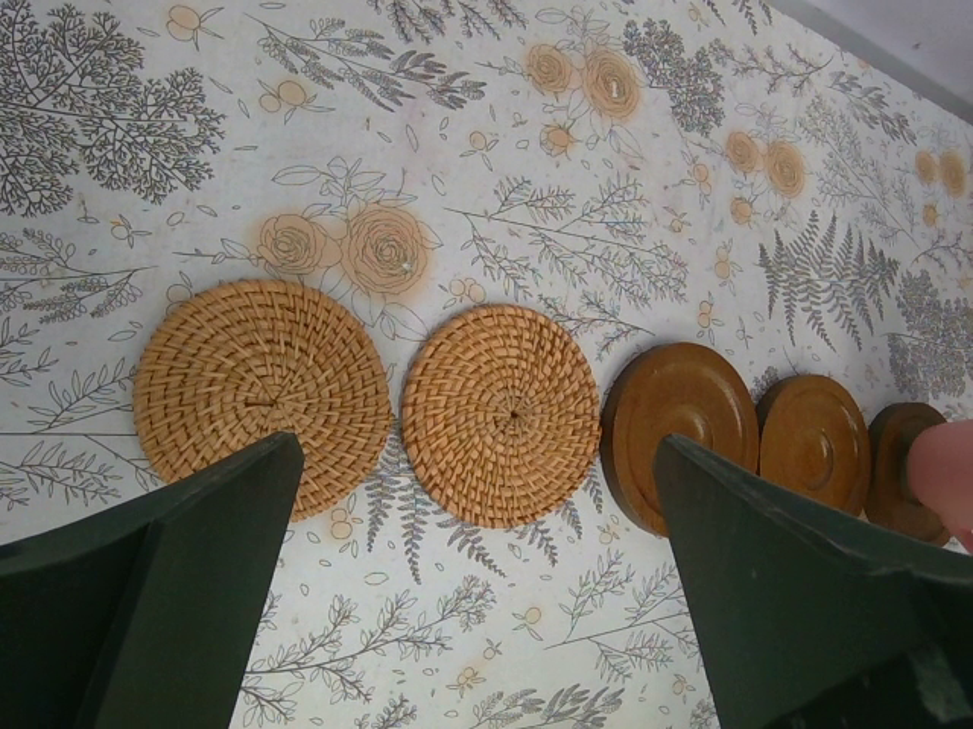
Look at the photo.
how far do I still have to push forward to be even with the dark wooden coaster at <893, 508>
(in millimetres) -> Approximately 106 millimetres.
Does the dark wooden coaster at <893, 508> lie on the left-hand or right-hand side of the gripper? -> Right, as far as I can tell.
